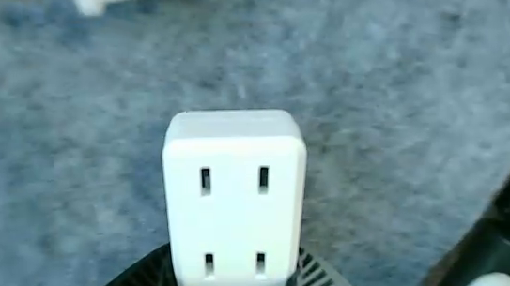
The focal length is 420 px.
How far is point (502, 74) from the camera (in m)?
0.11
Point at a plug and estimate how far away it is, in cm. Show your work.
Location: (233, 164)
Opposite edges: (167, 216), (301, 213)
Apparent size = sqrt((301 - 167)**2 + (216 - 213)**2) = 134 px
True size ~ 3.4 cm
Distance = focal length * true size / apparent size = 420 * 3.4 / 134 = 10.7 cm
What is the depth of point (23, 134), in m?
0.14
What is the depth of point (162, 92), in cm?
12.5
